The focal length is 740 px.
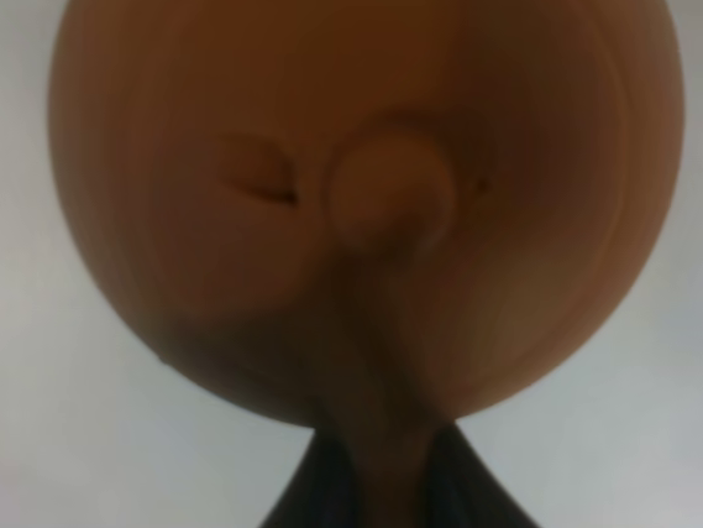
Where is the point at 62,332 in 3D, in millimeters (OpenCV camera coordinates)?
(-72, 17, 187)

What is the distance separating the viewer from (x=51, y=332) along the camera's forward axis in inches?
7.36

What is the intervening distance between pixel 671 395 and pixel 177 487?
5.44 inches

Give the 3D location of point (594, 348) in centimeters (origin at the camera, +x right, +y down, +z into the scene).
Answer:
(6.6, 2.3, 20.3)

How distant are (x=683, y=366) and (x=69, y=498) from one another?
170mm

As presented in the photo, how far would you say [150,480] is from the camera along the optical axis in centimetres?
19.9

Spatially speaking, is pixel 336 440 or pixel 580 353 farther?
pixel 580 353

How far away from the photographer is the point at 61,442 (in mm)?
194

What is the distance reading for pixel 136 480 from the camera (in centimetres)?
19.8

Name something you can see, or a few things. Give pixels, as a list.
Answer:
- lid knob (391, 199)

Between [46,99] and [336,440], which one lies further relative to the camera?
[46,99]

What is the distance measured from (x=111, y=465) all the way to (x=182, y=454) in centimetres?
1.8

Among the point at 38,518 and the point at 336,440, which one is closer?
the point at 336,440

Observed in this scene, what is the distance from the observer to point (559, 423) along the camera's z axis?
20.7 centimetres

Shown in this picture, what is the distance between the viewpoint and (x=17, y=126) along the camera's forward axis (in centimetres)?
17.5

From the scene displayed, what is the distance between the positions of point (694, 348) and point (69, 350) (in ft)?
0.546

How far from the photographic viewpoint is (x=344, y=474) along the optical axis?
0.101 m

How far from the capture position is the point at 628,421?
0.209 metres
